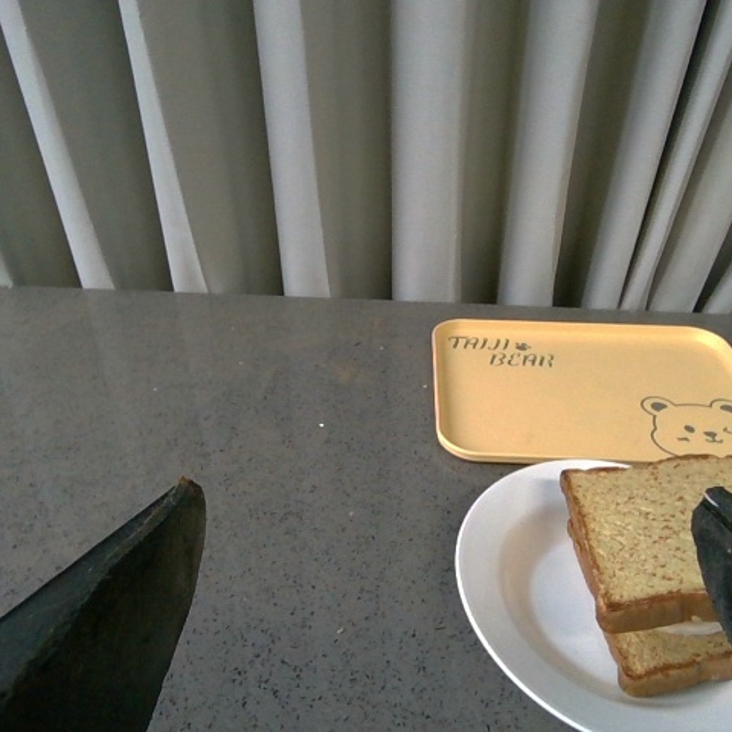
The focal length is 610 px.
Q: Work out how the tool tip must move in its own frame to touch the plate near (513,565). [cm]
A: About 6.9 centimetres to the right, 22.6 centimetres down and 19.4 centimetres forward.
